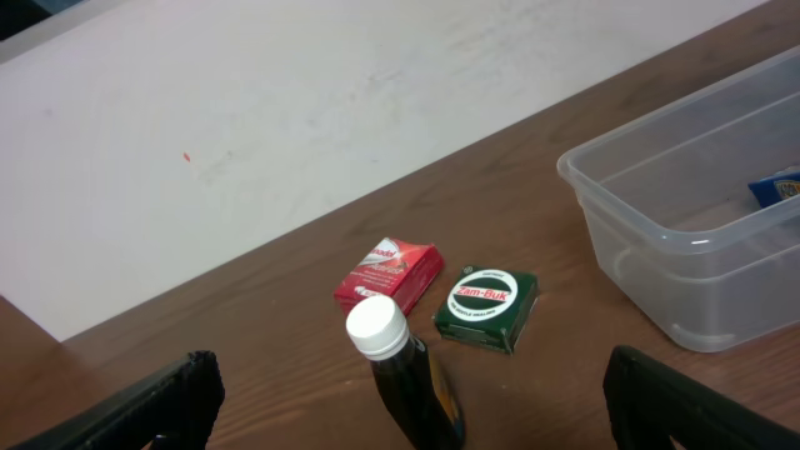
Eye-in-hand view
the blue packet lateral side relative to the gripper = Right
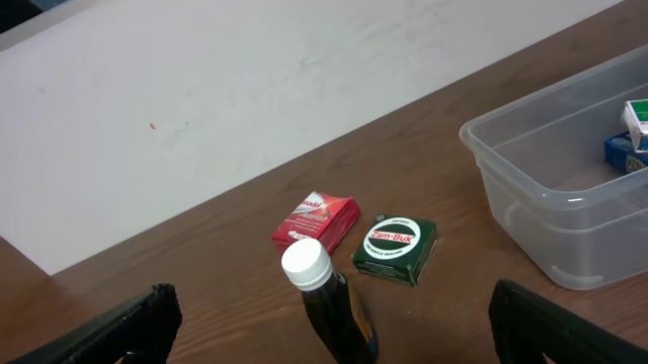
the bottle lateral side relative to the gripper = Right
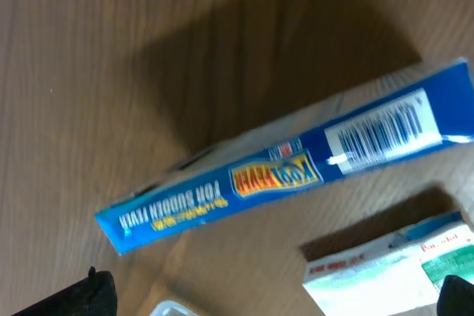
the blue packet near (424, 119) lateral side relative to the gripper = Right
